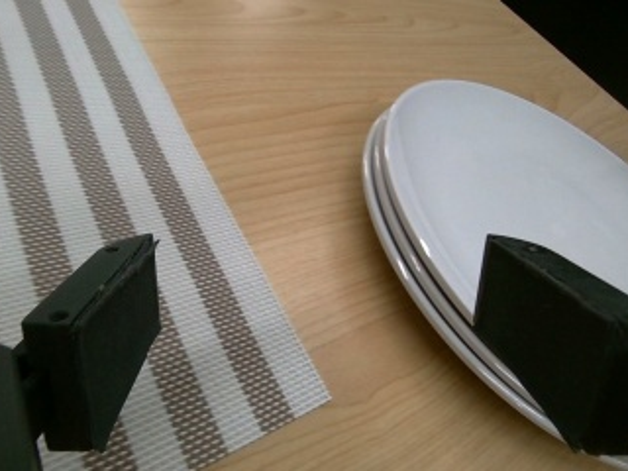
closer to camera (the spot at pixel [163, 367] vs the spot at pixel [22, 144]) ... the spot at pixel [163, 367]
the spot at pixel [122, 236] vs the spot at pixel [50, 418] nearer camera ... the spot at pixel [50, 418]
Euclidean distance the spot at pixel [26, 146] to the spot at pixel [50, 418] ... 11.9cm
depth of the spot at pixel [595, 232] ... 24.5cm
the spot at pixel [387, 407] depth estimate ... 14.6cm
